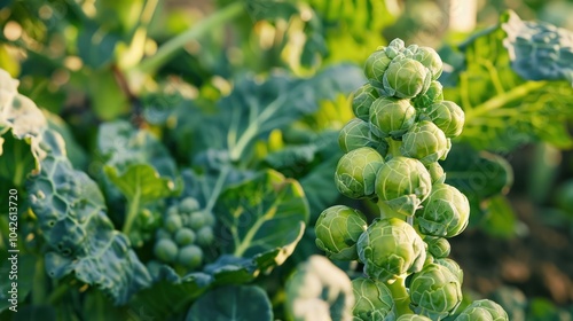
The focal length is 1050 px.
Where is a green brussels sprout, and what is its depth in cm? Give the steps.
Pixel: (391, 250)
Edge pixels: (356, 247), (425, 252)
Size in pixels = sqrt((425 - 356)**2 + (252 - 247)**2) = 69 px
Physical size ~ 3.6 cm
Depth = focal length * physical size / size in pixels = 1050 * 3.6 / 69 = 54.8 cm
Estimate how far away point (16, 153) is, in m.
0.69
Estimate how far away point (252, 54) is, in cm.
106.0
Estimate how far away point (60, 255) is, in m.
0.69
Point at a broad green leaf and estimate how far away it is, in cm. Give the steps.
Pixel: (80, 228)
Edge pixels: (44, 134), (124, 302)
Size in pixels = sqrt((124 - 44)**2 + (302 - 134)**2) = 186 px
Physical size ~ 12.1 cm
Depth = focal length * physical size / size in pixels = 1050 * 12.1 / 186 = 68.3 cm
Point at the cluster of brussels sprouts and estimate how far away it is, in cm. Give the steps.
Pixel: (185, 234)
Edge pixels: (173, 264), (196, 200)
Size in pixels = sqrt((196 - 173)**2 + (264 - 200)**2) = 68 px
Physical size ~ 4.8 cm
Depth = focal length * physical size / size in pixels = 1050 * 4.8 / 68 = 74.1 cm
